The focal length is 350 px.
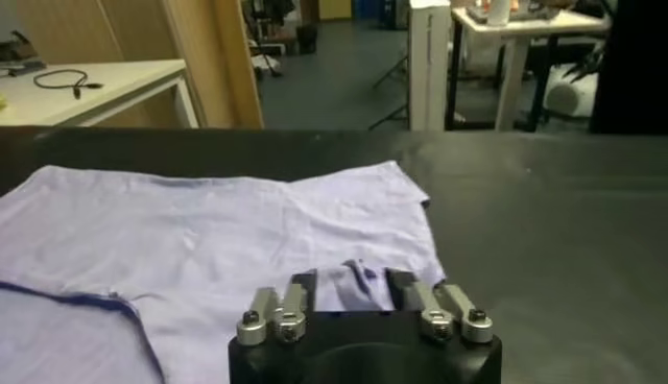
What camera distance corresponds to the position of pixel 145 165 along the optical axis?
525 mm

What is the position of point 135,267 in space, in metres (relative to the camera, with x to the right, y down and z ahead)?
(-0.200, 0.070, 0.339)

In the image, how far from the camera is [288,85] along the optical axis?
147.18 inches

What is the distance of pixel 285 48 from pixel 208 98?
319.6 cm

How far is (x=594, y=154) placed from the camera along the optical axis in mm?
460

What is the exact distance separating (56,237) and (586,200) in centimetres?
60.1

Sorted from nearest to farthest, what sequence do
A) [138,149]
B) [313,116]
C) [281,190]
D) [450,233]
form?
[450,233] → [281,190] → [138,149] → [313,116]

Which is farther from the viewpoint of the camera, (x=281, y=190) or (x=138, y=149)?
(x=138, y=149)

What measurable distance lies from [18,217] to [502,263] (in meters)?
0.563

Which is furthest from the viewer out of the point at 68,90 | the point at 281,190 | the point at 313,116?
the point at 313,116

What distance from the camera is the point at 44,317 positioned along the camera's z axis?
11.63 inches

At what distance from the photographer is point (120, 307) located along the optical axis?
300mm

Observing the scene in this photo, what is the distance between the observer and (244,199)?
0.421 meters

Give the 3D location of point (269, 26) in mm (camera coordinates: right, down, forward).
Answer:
(-1030, -2651, 5304)

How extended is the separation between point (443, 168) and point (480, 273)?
0.186 metres

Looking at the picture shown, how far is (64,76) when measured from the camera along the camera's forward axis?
3.605ft

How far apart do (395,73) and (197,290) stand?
3810 millimetres

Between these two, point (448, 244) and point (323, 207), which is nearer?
point (448, 244)

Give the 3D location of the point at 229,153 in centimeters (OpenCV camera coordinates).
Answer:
(-16.7, -6.8, 53.5)

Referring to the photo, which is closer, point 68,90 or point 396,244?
point 396,244

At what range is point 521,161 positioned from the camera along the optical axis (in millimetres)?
460

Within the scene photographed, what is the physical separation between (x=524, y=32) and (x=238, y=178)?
1168 millimetres

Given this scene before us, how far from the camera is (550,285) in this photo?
0.290 metres
